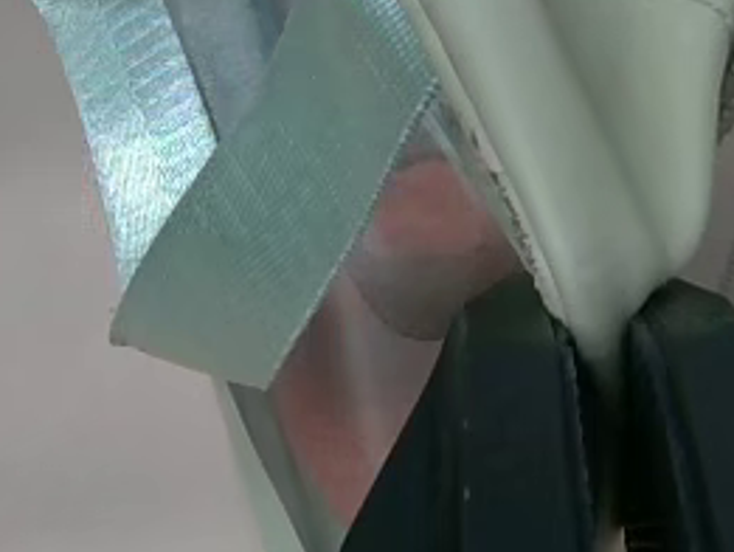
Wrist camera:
- How far back from the lens is pixel (324, 215)?
1: 231 millimeters 2: 117 millimeters
- 2
- how far away is pixel (178, 308) from the camera in this shot
1: 90 millimeters 2: 57 millimeters 3: 141 millimeters 4: 37 millimeters
- 3
- Between pixel (704, 525) and pixel (203, 178), what's the distance?
1: 80 millimeters 2: 39 millimeters
- 1
- How far into the scene is pixel (203, 178), counting from the camera?
1: 274 millimeters 2: 131 millimeters
- 2
- How far away does pixel (527, 330) sit from the point where this was shot?
1: 118 millimeters 2: 79 millimeters
- 2
- From the camera, how far is pixel (74, 488)?
1: 225 millimeters 2: 143 millimeters
- 1
- Is pixel (203, 21) farther from the camera than pixel (704, 525)?
1: No 2: Yes
- 2
- Between pixel (178, 308) and pixel (527, 330), how far is it?
1: 250 millimeters 2: 134 millimeters 3: 72 millimeters
- 3
